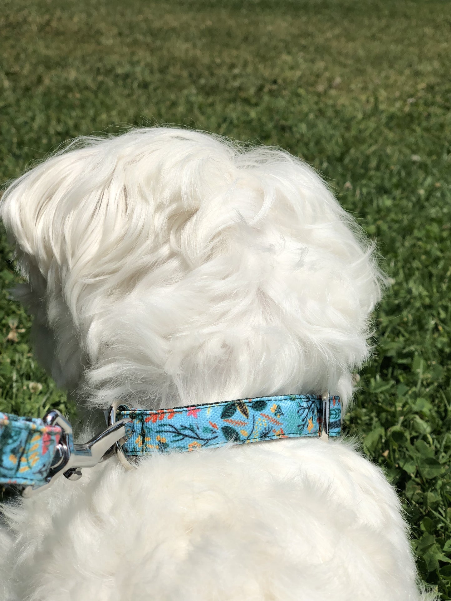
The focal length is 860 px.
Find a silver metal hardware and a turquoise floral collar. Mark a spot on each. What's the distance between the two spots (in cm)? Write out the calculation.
Silver metal hardware: at (77, 452), depth ≈ 34.4 cm
Turquoise floral collar: at (230, 423), depth ≈ 35.3 cm
Offset in the image plane ≈ 6.2 cm
Depth offset = 35.3 − 34.4 = 0.9 cm
Straight-line distance = √(offset in the image plane² + depth offset²) = √(6.2² + 0.9²) = 6.3 cm
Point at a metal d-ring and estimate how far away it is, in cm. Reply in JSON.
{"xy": [122, 440], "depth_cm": 35.7}
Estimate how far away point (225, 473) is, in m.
0.349
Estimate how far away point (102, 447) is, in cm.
34.9
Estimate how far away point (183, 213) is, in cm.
38.9
